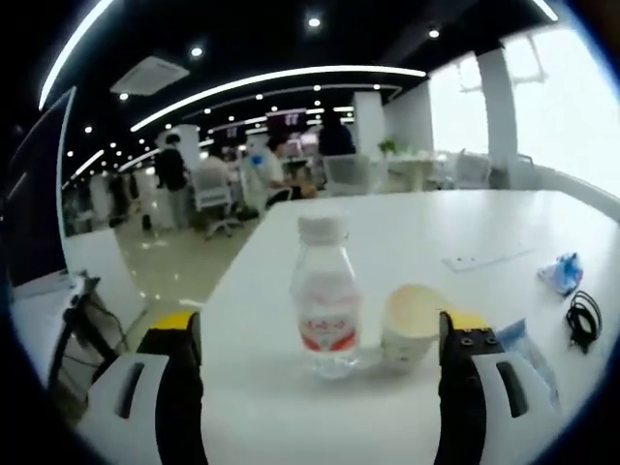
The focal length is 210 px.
Query: What is the true 3D distance from the point at x=480, y=287 to the point at x=179, y=282, in meters? Just the number.
Result: 2.36
Query: the depth at the point at x=480, y=287, in meters? Just the number.
Result: 0.25
Query: How far into the scene is the point at x=179, y=282, counting from the camera, in meters? Just the number.
Result: 1.76
Query: So which is further, the point at x=308, y=72 or the point at x=474, y=191?
Result: point at x=308, y=72
